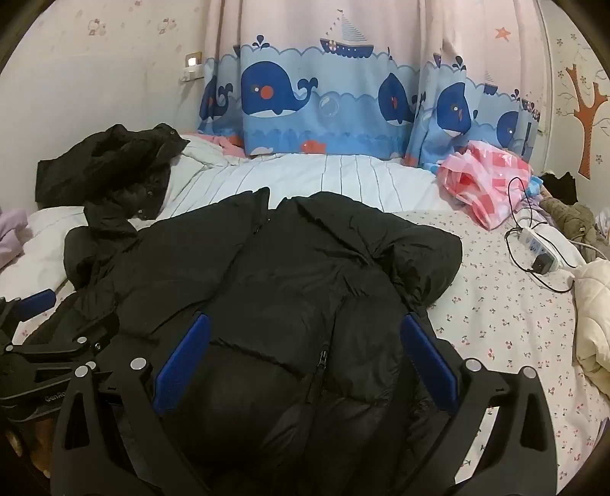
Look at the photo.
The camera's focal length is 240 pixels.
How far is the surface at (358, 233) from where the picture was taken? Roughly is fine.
37 centimeters
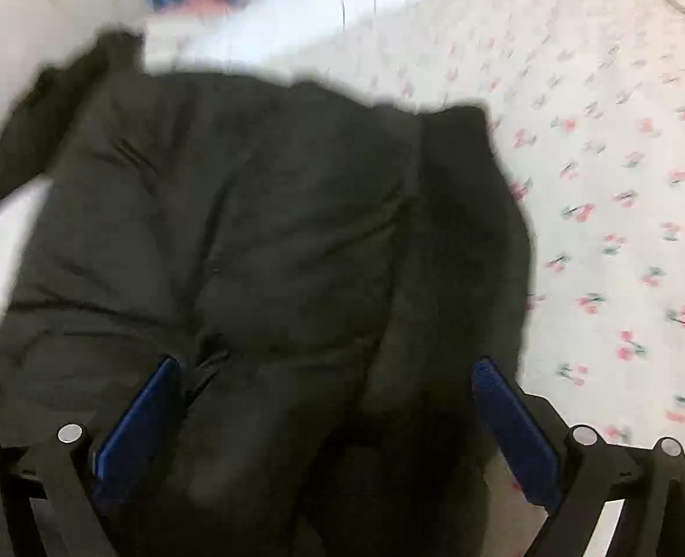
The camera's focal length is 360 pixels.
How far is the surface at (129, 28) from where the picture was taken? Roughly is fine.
64 centimeters
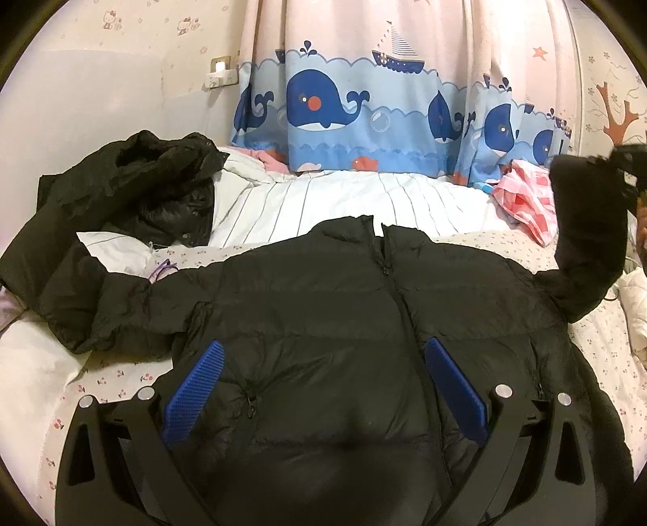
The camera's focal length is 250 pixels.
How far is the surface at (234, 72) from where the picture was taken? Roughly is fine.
73 centimeters
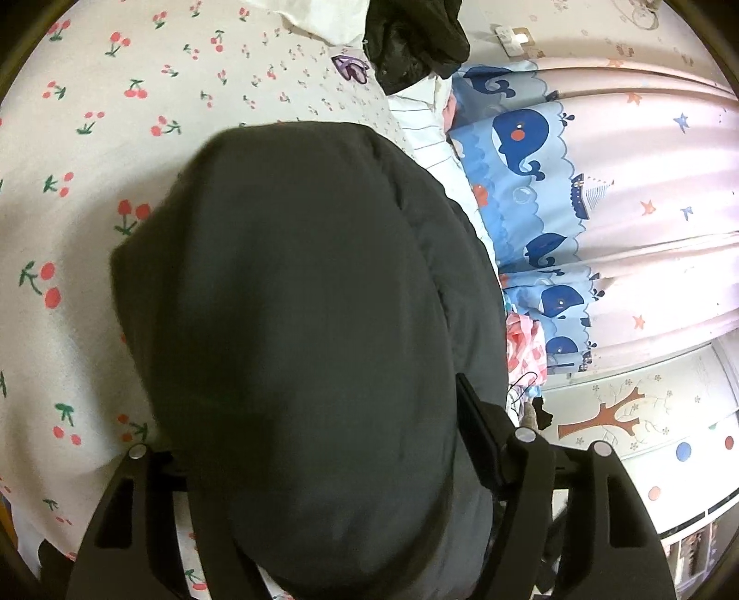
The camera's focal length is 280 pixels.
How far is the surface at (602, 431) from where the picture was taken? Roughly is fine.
124 centimeters
